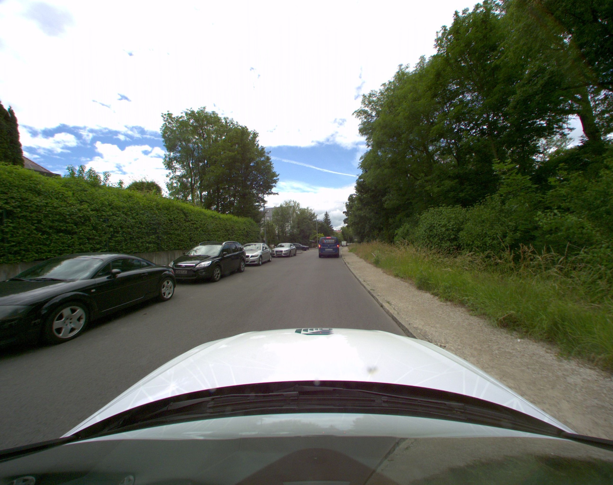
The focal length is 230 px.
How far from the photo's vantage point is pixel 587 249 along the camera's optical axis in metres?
3.73

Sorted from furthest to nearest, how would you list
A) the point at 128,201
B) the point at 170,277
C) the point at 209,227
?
the point at 209,227 > the point at 128,201 > the point at 170,277

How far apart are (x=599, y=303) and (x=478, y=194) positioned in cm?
1057

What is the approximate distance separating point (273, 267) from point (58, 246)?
8.76 metres

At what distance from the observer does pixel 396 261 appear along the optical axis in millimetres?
9357

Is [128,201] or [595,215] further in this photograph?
[128,201]

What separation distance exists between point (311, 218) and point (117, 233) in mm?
51538

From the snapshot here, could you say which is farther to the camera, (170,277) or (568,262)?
(170,277)

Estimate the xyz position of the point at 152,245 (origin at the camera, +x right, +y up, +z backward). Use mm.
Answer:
(-6952, -188, -10091)

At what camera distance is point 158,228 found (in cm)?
1040

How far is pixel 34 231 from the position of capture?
5968 millimetres

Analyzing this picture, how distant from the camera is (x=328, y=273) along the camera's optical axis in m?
10.8

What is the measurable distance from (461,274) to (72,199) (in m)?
11.3

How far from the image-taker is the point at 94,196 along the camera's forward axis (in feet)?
26.1

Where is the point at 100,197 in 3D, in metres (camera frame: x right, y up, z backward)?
(-7.43, 1.52, -8.11)

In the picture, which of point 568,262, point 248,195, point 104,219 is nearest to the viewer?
point 568,262

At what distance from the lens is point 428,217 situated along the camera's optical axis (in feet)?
32.4

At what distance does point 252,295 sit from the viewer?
6.46 meters

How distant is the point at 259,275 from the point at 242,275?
733 mm

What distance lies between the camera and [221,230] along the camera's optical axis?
1663cm

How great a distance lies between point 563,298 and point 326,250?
16619 millimetres

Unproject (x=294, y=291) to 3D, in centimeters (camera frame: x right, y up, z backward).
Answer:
(-48, -151, -694)
